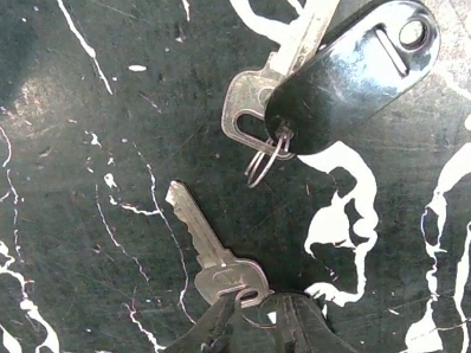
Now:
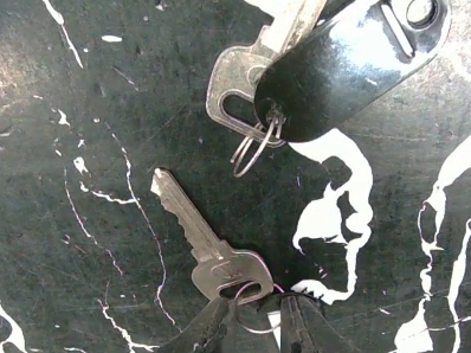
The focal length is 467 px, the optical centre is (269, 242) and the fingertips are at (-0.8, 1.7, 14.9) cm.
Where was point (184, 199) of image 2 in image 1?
[195, 209]
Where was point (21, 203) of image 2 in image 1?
[57, 216]
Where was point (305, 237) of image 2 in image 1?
[316, 242]
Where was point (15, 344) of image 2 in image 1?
[51, 347]
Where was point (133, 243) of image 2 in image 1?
[157, 251]
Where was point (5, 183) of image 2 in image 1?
[43, 198]
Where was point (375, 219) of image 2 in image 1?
[381, 224]
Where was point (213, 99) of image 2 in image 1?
[228, 118]
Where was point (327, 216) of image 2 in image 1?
[335, 222]
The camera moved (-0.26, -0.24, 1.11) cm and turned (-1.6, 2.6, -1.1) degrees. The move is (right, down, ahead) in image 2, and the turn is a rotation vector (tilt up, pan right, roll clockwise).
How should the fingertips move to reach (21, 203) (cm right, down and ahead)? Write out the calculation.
Same point in image 1: (57, 216)
Lens distortion: small
With the camera's turn undone = (57, 216) rotated by (1.6, -2.6, 1.1) degrees = (31, 198)
Parallax in x = 31 - 21 = 10 px
Pixels from centre = 31 - 269 = -238 px
Depth = (focal length * move right - pixels from centre * move ahead) / parallax = (467 * (-0.26) - (-238) * 1.11) / 10 = (-121.42 - (-264.18)) / 10 = 142.76 / 10 = 14.3 cm
Right of the camera = (x - centre x) * depth / focal length = (21 - 269) * 14.3 / 467 = -7.6 cm
Down from the camera = (y - centre y) * depth / focal length = (203 - 242) * 14.3 / 467 = -1.2 cm
From the fingertips = (right, down, depth) - fingertips = (-7.6, -1.2, 14.3) - (-0.8, 1.7, 14.9) = (-6.8, -2.9, -0.6) cm
Between the fingers? no
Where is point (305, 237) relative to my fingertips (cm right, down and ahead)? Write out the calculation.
Same point in image 1: (316, 242)
Lens distortion: small
With the camera's turn undone = (316, 242) rotated by (1.6, -2.6, 1.1) degrees = (295, 230)
Parallax in x = 295 - 305 = -10 px
Pixels from centre = 295 - 269 = 26 px
Depth = (focal length * move right - pixels from centre * move ahead) / parallax = (467 * (-0.26) - 26 * 1.11) / (-10) = (-121.42 - 28.86) / (-10) = -150.28 / (-10) = 15.0 cm
Right of the camera = (x - centre x) * depth / focal length = (305 - 269) * 15.0 / 467 = 1.2 cm
Down from the camera = (y - centre y) * depth / focal length = (237 - 242) * 15.0 / 467 = -0.2 cm
From the fingertips = (right, down, depth) - fingertips = (1.2, -0.2, 15.0) - (-0.8, 1.7, 14.9) = (2.0, -1.9, 0.1) cm
Between the fingers? maybe
